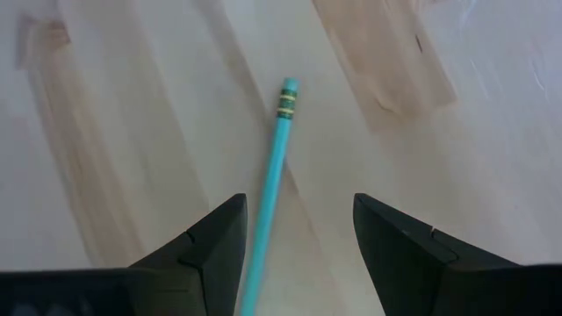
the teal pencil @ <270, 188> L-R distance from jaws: 1.5 centimetres left
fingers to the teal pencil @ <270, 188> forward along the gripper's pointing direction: 3.3 centimetres
